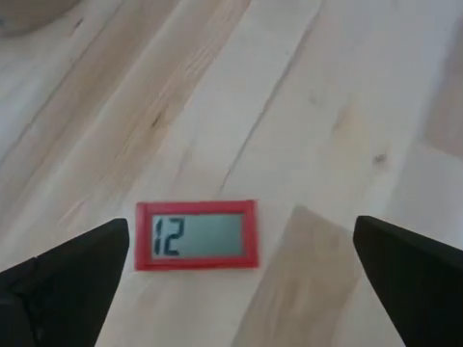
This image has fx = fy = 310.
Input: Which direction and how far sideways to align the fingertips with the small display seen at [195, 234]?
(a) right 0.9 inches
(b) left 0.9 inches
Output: b
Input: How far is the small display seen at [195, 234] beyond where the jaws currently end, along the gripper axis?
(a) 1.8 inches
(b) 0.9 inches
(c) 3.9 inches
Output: a
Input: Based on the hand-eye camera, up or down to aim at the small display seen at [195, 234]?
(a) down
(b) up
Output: a
